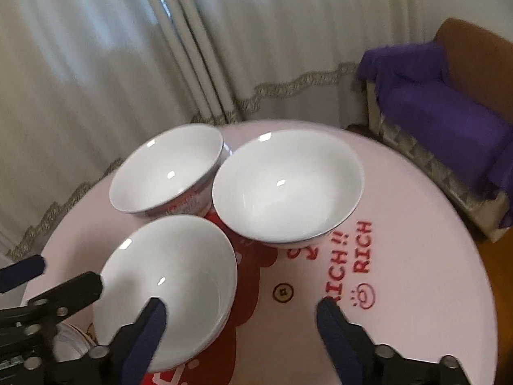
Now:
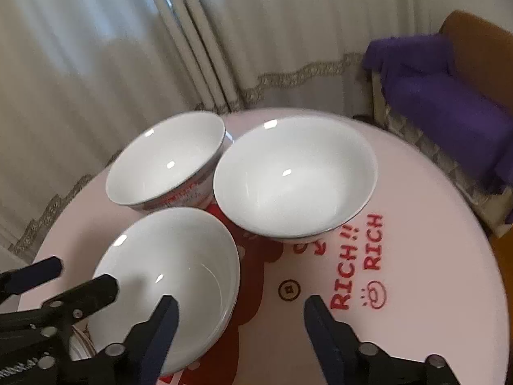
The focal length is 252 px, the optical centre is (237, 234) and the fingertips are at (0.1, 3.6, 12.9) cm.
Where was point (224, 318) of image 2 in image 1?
[222, 319]
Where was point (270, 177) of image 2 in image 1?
[265, 187]
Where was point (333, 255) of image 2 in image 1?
[324, 259]
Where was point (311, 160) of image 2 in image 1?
[303, 171]
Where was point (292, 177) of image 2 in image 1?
[285, 187]
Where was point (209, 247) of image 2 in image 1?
[208, 252]
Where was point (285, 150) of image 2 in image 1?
[280, 161]
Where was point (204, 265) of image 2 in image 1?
[203, 269]
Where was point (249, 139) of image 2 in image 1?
[246, 151]
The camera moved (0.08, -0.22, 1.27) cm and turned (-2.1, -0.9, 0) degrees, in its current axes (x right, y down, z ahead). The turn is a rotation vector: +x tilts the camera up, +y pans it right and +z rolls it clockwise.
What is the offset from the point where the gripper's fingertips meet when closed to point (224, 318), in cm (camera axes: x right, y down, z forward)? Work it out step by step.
In image 1: (222, 319)
Lens distortion: small
With the camera's turn undone = (222, 319) rotated by (2.1, 0.9, 0) degrees = (226, 309)
Shift in y = 309 − 318 = -9 px, too small to triangulate
Depth by eye ≈ 12.5 cm
Right of the camera = (x − centre x) × depth ÷ focal length = (224 − 237) × 12.5 ÷ 252 = -0.6 cm
Down from the camera = (y − centre y) × depth ÷ focal length = (318 − 234) × 12.5 ÷ 252 = 4.2 cm
From the fingertips = (right, down, depth) − fingertips = (-0.6, 4.2, 12.5) − (0.1, 3.6, 12.9) = (-0.7, 0.6, -0.4) cm
Would closing now pinch that exact spot? yes
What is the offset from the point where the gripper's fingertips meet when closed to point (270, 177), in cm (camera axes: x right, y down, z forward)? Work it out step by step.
In image 1: (265, 187)
Lens distortion: small
With the camera's turn undone = (265, 187) rotated by (2.1, 0.9, 0) degrees = (269, 177)
Shift in x = 269 − 270 = -1 px, too small to triangulate
Depth by eye ≈ 19.7 cm
Right of the camera = (x − centre x) × depth ÷ focal length = (270 − 237) × 19.7 ÷ 252 = 2.6 cm
Down from the camera = (y − centre y) × depth ÷ focal length = (177 − 234) × 19.7 ÷ 252 = -4.5 cm
From the fingertips = (right, down, depth) − fingertips = (2.6, -4.5, 19.7) − (0.1, 3.6, 12.9) = (2.5, -8.1, 6.8) cm
Would closing now pinch that exact spot? no
